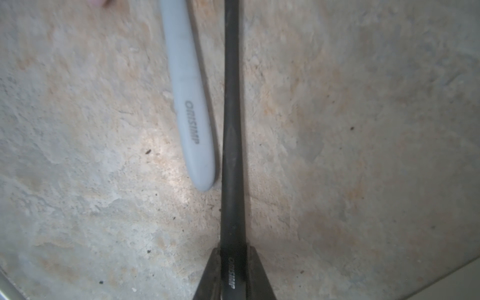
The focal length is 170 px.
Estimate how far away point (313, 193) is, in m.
0.092
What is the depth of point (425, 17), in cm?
7.9
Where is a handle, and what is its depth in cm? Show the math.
Pixel: (187, 85)
Edges: (173, 97), (204, 91)
Size in the image = sqrt((204 - 173)^2 + (97 - 91)^2) = 32 px
Real size ≈ 1.5 cm
Distance from the camera = focal length * real size / size in the image = 170 * 1.5 / 32 = 8.0 cm
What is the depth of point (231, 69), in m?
0.080
